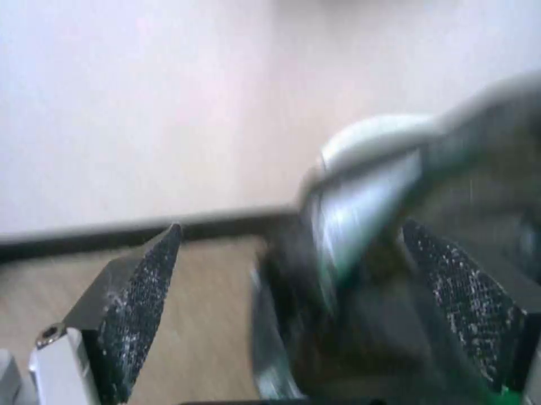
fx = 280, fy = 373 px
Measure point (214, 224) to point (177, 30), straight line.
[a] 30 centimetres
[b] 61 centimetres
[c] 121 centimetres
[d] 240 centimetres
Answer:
[a] 30 centimetres
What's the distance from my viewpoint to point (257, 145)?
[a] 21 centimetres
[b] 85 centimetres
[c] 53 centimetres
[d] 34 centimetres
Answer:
[c] 53 centimetres
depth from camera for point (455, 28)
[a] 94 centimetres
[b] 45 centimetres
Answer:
[b] 45 centimetres
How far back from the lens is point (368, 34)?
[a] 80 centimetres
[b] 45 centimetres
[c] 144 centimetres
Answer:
[b] 45 centimetres
